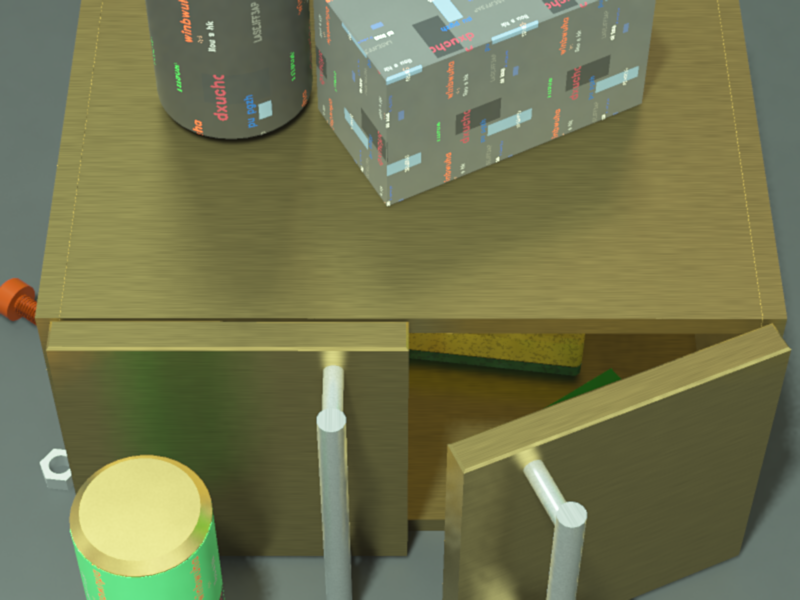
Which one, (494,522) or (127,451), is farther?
(127,451)

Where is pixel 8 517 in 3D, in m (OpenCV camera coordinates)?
(-0.176, 0.098, 0.897)

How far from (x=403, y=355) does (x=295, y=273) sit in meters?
0.06

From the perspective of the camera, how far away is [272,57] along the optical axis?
2.609 feet

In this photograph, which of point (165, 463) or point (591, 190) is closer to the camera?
point (165, 463)

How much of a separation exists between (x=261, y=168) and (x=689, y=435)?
0.20 meters

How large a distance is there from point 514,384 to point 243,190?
186 millimetres

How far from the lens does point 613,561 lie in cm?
83.4

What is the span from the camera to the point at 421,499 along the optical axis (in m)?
0.89

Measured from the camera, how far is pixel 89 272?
0.79 meters

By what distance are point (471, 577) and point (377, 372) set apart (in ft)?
0.30

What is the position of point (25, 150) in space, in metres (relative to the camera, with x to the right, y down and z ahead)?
(-0.194, -0.078, 1.037)

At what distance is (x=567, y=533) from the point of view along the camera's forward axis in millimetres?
722

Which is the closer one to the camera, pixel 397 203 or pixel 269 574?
pixel 397 203

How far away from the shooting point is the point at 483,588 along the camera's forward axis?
80.2 cm

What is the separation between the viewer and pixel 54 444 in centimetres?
92.2

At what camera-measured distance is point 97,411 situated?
2.609 ft
